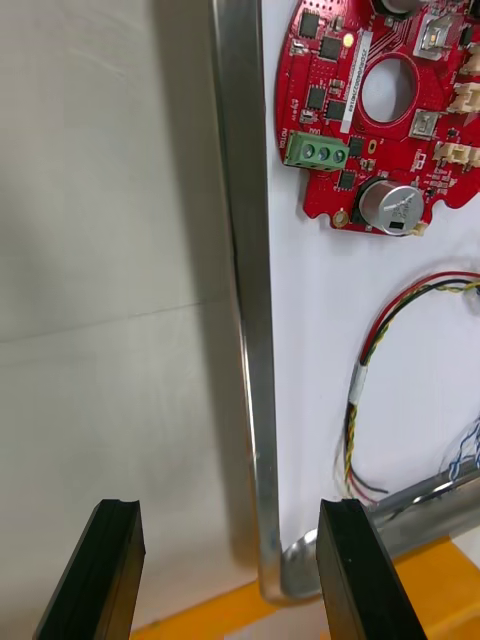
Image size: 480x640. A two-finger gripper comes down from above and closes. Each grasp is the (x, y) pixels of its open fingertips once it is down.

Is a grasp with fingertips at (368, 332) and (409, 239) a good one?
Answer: No

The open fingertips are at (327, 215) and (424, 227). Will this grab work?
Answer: Yes

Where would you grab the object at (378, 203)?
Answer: [[362, 257], [402, 146]]

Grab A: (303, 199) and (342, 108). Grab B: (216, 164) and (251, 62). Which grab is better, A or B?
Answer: A

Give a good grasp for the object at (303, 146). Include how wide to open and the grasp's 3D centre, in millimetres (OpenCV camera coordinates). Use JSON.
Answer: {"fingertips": [[306, 204], [338, 100]], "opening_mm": 32, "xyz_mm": [29, -53, 127]}

